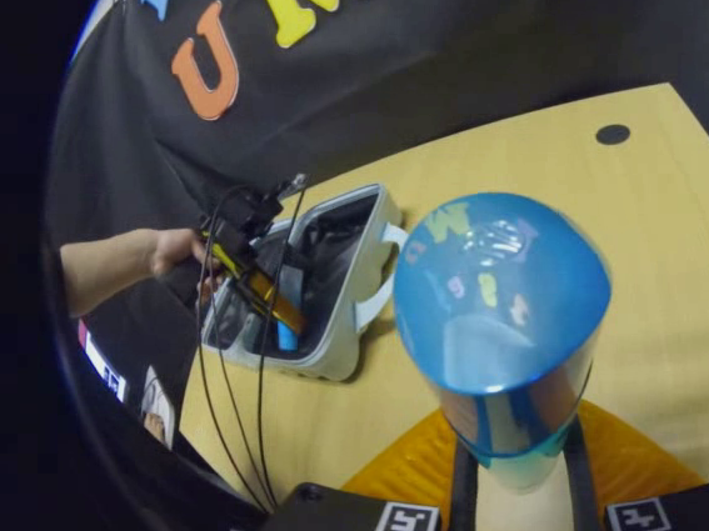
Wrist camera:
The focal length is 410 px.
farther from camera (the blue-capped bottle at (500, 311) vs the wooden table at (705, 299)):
the wooden table
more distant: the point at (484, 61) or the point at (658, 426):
the point at (484, 61)
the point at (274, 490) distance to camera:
50 centimeters
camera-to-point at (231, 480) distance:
57 centimeters
